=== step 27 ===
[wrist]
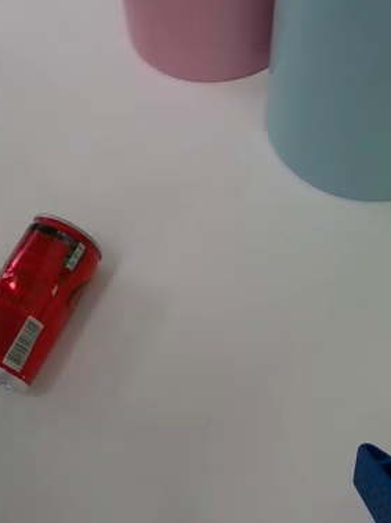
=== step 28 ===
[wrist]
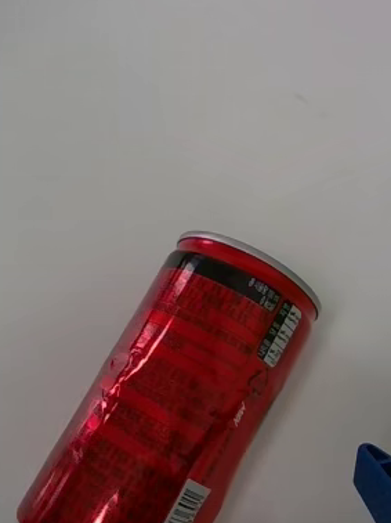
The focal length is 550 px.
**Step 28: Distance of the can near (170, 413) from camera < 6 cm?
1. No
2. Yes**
1. No

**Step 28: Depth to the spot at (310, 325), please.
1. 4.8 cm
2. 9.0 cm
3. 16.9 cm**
3. 16.9 cm

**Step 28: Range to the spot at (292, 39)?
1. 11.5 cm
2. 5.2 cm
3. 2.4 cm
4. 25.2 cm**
4. 25.2 cm

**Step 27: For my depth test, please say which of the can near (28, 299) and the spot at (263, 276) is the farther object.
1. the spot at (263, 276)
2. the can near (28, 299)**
1. the spot at (263, 276)

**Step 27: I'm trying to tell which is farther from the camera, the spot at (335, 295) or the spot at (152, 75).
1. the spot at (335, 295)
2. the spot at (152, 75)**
2. the spot at (152, 75)

